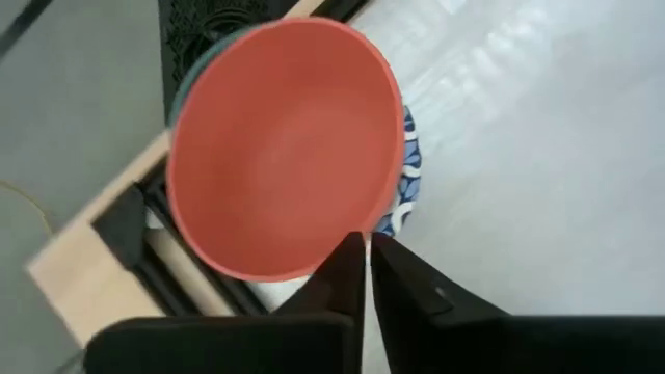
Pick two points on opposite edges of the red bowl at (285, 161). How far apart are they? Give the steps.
Real size ≈ 13.2 cm
Edges: (177, 224), (391, 74)
Apparent size = √((391 - 177)² + (224 - 74)²) = 261 px
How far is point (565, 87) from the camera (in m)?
0.271
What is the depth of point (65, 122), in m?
1.277
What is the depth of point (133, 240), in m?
0.295
